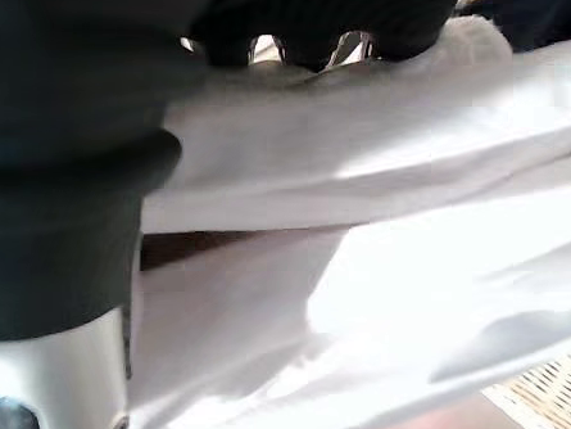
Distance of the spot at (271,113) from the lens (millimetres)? 80 millimeters.
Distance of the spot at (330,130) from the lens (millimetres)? 83 millimeters.
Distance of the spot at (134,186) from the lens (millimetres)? 56 millimeters.
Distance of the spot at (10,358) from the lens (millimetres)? 57 millimeters.
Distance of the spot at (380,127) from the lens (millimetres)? 85 millimeters.
